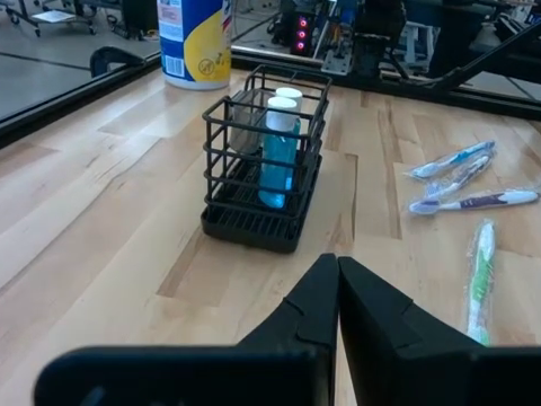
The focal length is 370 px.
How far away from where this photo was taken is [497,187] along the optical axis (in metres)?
0.44

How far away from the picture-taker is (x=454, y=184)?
426mm

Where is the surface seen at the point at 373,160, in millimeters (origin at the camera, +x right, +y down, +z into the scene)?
(137, -56, 472)

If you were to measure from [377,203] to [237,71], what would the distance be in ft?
1.56

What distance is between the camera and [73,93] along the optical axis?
0.52m

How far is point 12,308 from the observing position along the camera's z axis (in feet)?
0.85

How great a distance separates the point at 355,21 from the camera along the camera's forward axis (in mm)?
624

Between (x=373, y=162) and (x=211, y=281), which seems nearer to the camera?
(x=211, y=281)

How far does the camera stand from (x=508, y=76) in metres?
0.83

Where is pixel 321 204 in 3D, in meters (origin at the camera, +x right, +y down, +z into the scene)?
(0.055, 0.002, 0.381)

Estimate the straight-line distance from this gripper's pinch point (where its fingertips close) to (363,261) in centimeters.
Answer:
22.1

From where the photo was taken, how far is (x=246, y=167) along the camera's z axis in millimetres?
390

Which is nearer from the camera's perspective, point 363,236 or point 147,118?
point 363,236

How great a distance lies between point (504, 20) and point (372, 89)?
65.9cm

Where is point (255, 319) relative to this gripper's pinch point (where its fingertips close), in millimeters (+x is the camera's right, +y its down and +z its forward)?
(-31, 64, 155)

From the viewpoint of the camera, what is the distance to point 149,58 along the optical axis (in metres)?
0.68

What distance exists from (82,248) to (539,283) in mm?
394

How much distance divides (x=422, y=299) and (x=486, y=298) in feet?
0.19

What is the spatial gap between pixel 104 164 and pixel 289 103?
0.738 feet

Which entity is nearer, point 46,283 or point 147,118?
point 46,283

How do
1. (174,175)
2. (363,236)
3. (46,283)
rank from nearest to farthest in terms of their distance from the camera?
1. (46,283)
2. (363,236)
3. (174,175)

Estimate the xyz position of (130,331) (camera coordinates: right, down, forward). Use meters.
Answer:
(-0.093, 0.085, 0.251)

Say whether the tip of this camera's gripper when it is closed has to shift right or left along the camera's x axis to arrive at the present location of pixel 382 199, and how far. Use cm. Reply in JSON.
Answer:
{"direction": "right", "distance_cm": 10.6}

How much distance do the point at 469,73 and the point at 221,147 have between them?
0.54m

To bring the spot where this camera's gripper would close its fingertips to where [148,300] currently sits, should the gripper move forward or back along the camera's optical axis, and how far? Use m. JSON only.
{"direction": "forward", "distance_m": 0.163}

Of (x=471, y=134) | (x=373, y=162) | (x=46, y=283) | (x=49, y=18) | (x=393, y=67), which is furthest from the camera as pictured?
(x=49, y=18)

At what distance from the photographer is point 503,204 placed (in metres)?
0.40
